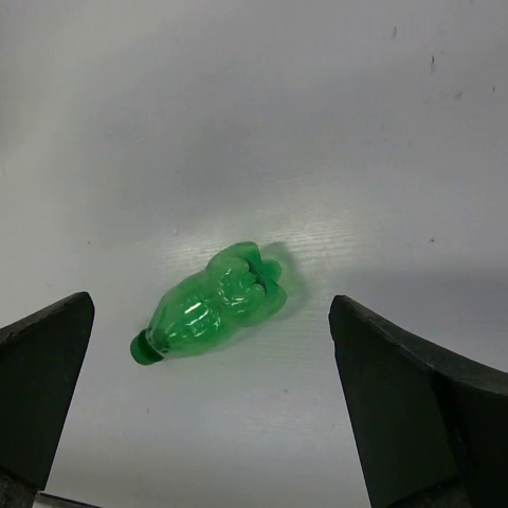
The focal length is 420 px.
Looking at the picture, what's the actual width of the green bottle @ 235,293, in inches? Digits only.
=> 2.3
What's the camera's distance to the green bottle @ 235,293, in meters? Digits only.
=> 0.295
